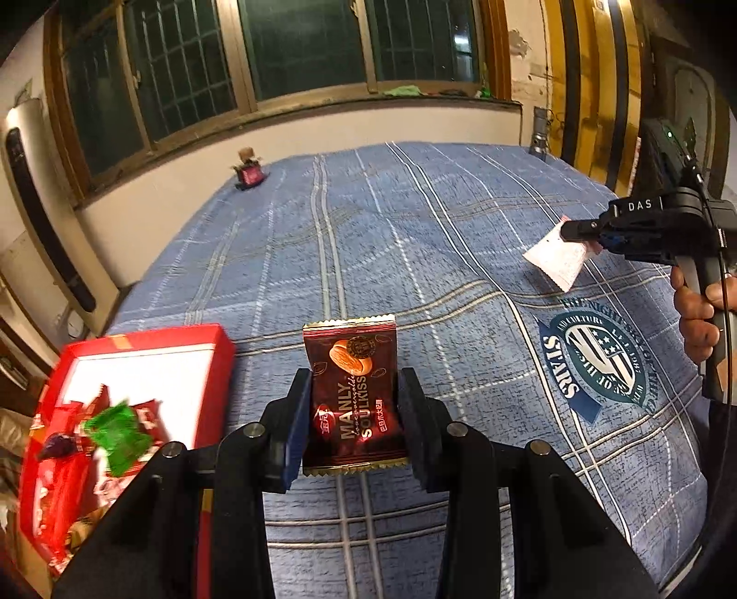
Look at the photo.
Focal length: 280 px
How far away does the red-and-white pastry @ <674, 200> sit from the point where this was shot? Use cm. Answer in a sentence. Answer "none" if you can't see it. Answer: none
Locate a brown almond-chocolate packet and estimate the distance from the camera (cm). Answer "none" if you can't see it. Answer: <355, 392>, 11.3 cm
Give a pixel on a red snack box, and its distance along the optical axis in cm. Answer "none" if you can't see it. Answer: <138, 369>, 21.0 cm
